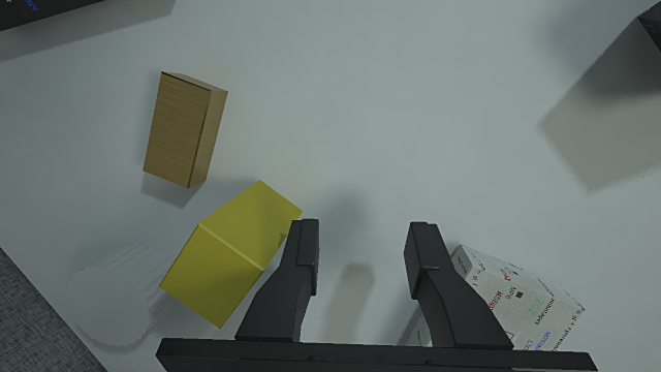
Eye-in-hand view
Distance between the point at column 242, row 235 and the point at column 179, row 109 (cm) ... 7.6
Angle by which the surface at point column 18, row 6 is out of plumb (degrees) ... 61
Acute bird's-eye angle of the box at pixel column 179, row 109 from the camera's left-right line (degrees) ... 70
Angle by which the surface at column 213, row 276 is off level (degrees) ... 0
